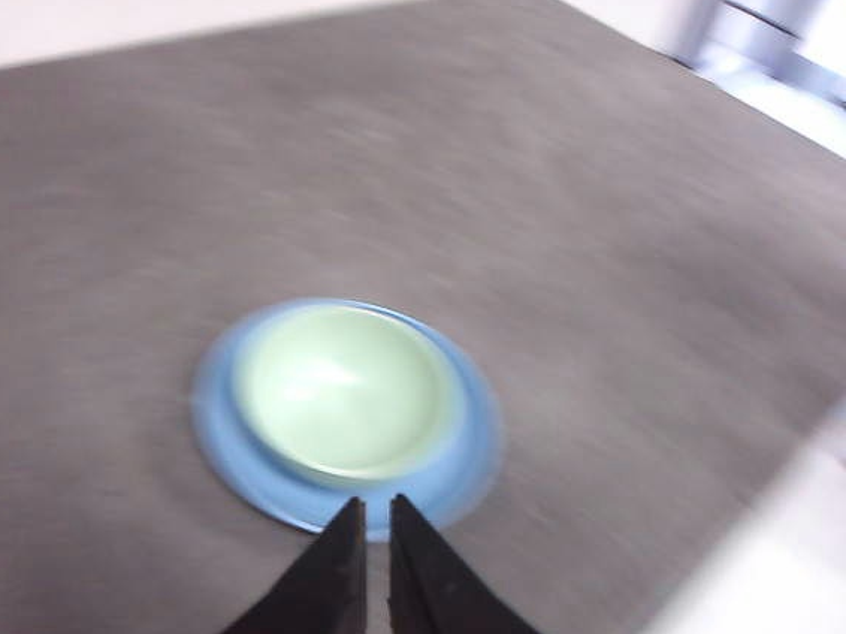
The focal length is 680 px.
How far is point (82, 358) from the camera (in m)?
0.491
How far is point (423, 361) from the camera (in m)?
0.500
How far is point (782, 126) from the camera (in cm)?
93.4
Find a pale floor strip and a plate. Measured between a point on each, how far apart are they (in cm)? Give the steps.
Pale floor strip: pixel (772, 594), depth ≈ 44.6 cm
Plate: pixel (230, 450), depth ≈ 44.8 cm
Difference across the image ≈ 36.7 cm
Depth difference = 44.8 − 44.6 = 0.2 cm
Distance = √(difference across the image² + depth difference²) = √(36.7² + 0.2²) = 36.7 cm
